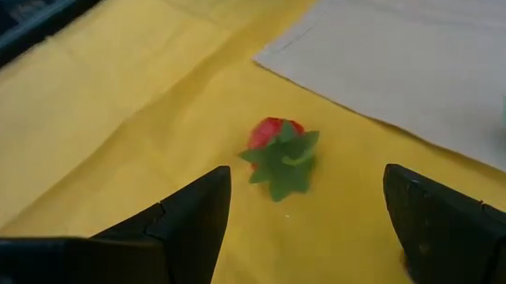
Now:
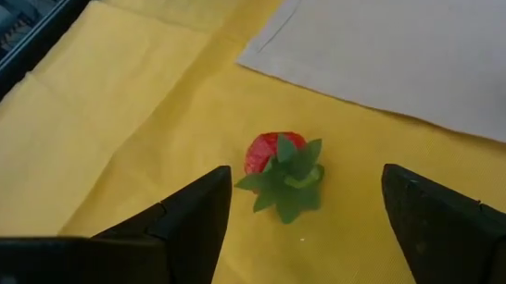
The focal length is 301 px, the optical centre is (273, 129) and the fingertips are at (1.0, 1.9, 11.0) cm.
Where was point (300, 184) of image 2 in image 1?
[295, 162]
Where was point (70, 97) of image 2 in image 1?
[88, 65]
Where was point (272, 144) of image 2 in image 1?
[277, 126]
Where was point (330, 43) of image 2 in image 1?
[338, 57]
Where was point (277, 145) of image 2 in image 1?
[281, 128]
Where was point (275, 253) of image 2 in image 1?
[264, 228]
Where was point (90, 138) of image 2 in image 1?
[103, 103]
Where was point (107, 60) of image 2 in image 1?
[130, 38]
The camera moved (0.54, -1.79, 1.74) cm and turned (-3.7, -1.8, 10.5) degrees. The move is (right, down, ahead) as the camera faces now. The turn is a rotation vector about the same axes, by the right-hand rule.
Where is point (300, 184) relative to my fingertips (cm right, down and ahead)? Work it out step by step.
Match in image 1: (295, 162)
Lens distortion: small
With the camera's turn undone = (295, 162) rotated by (3.7, 1.8, -10.5) degrees = (308, 137)
Parallax in y = 137 - 184 = -47 px
Pixels from centre = 137 - 129 = 8 px
Depth = (focal length × move down - pixels from centre × move ahead) / parallax = (301 × (-1.79) - 8 × 1.74) / (-47) = (-538.79 - 13.92) / (-47) = -552.71 / (-47) = 11.8 cm
Right of the camera = (x - centre x) × depth / focal length = (300 - 273) × 11.8 / 301 = 1.1 cm
Down from the camera = (y - centre y) × depth / focal length = (184 - 129) × 11.8 / 301 = 2.2 cm
From the fingertips = (right, down, depth) - fingertips = (1.1, 2.2, 11.8) - (1.0, 1.9, 11.0) = (0.1, 0.3, 0.8) cm
Between the fingers? maybe
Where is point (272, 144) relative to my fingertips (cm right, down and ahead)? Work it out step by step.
Match in image 1: (277, 126)
Lens distortion: small
With the camera's turn undone = (277, 126) rotated by (3.7, 1.8, -10.5) degrees = (284, 105)
Parallax in y = 105 - 144 = -39 px
Pixels from centre = 105 - 129 = -24 px
Depth = (focal length × move down - pixels from centre × move ahead) / parallax = (301 × (-1.79) - (-24) × 1.74) / (-39) = (-538.79 - (-41.76)) / (-39) = -497.03 / (-39) = 12.7 cm
Right of the camera = (x - centre x) × depth / focal length = (272 - 273) × 12.7 / 301 = 0.0 cm
Down from the camera = (y - centre y) × depth / focal length = (144 - 129) × 12.7 / 301 = 0.6 cm
From the fingertips = (right, down, depth) - fingertips = (0.0, 0.6, 12.7) - (1.0, 1.9, 11.0) = (-1.0, -1.3, 1.7) cm
Between the fingers? no
